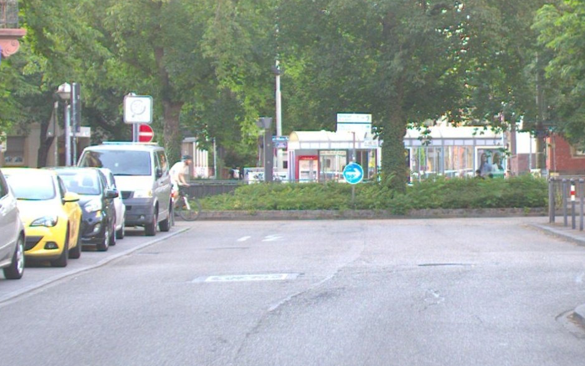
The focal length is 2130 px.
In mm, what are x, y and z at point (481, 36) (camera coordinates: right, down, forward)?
(5486, -4218, 61665)

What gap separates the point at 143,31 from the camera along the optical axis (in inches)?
2588

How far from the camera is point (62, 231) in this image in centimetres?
3155

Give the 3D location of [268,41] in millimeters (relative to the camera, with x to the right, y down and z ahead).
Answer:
(-690, -4078, 61995)

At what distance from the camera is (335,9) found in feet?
210

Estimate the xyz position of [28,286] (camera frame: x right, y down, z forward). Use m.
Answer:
(-3.28, 1.28, 26.79)

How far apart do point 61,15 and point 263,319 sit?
1387 inches

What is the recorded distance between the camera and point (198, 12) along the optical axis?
6439 cm

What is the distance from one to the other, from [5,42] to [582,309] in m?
29.2

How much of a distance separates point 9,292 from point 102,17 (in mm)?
39046

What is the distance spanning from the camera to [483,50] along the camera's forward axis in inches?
2431

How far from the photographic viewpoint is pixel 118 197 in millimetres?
37905

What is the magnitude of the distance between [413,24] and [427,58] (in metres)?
1.45

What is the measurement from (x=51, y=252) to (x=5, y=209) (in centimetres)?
530

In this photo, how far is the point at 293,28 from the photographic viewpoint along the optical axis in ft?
212

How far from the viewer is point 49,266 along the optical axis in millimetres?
31684

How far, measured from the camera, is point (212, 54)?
209 feet
